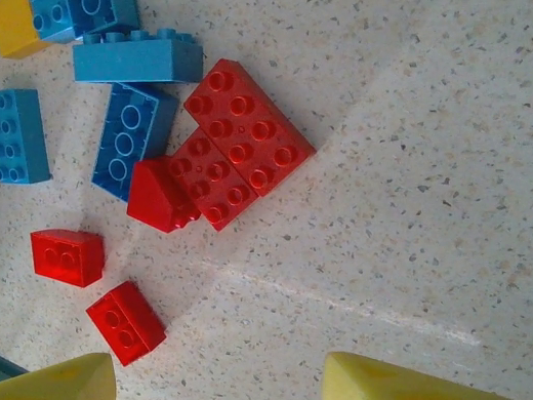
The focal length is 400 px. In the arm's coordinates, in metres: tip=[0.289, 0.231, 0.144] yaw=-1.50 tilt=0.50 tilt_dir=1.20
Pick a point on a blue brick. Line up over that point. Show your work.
Blue brick: at (15, 129)
Spot straight below the gripper: (330, 232)
Gap right in the image ≈ -0.206 m
Gap up in the image ≈ 0.053 m
Image right, in the arm's axes = (cos(yaw), sin(yaw)) = (cos(-1.50), sin(-1.50)) = (0.071, -0.997)
Image up, in the arm's axes = (-sin(yaw), cos(yaw)) = (0.997, 0.071)
Move = gap right * image right + gap up * image up = -0.206 * (0.071, -0.997) + 0.053 * (0.997, 0.071) = (0.038, 0.209) m
Target = tip + move = (0.289, 0.231) + (0.038, 0.209) = (0.327, 0.440) m
Length of the move = sqrt(0.038^2 + 0.209^2) = 0.212 m
Lined up before moving (within 0.02 m)? 0.212 >= 0.02, so no
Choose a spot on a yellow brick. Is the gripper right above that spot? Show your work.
Yellow brick: at (10, 14)
Spot straight below the gripper: (330, 232)
Gap right in the image ≈ -0.199 m
Gap up in the image ≈ 0.122 m
Image right, in the arm's axes = (cos(yaw), sin(yaw)) = (cos(-1.50), sin(-1.50)) = (0.071, -0.997)
Image up, in the arm's axes = (-sin(yaw), cos(yaw)) = (0.997, 0.071)
Move = gap right * image right + gap up * image up = -0.199 * (0.071, -0.997) + 0.122 * (0.997, 0.071) = (0.108, 0.207) m
Target = tip + move = (0.289, 0.231) + (0.108, 0.207) = (0.397, 0.438) m
Length of the move = sqrt(0.108^2 + 0.207^2) = 0.233 m
Lined up (within 0.02 m)? 0.233 >= 0.02, so no
